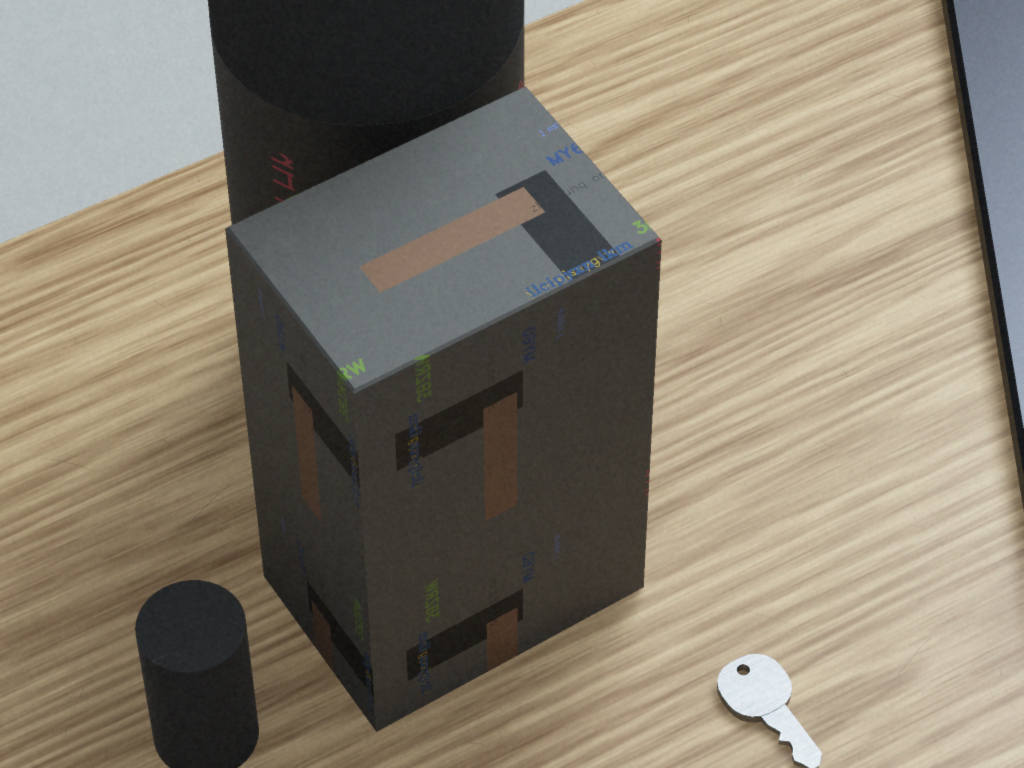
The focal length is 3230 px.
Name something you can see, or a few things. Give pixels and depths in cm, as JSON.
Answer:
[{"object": "cylinder", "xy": [198, 676], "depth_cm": 88.5}]

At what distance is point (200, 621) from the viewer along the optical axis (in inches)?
35.17

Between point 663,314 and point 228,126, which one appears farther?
point 663,314

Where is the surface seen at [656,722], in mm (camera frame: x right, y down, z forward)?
(42, 98, 938)

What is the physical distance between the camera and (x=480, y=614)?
36.32 inches

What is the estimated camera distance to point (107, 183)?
2.230m

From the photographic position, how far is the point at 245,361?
2.897 feet

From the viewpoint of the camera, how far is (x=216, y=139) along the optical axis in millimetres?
2255

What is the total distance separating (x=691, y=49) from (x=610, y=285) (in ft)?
0.919

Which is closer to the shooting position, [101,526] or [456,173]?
[456,173]

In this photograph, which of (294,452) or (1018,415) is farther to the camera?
(1018,415)

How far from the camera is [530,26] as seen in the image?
1.112 metres

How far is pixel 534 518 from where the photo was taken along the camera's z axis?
0.903 metres

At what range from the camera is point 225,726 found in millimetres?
909

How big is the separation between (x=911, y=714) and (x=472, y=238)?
0.210 meters

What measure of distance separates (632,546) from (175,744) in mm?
145

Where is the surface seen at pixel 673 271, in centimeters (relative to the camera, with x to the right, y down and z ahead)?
(5.2, -3.6, 104.4)

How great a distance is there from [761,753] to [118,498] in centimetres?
21.3
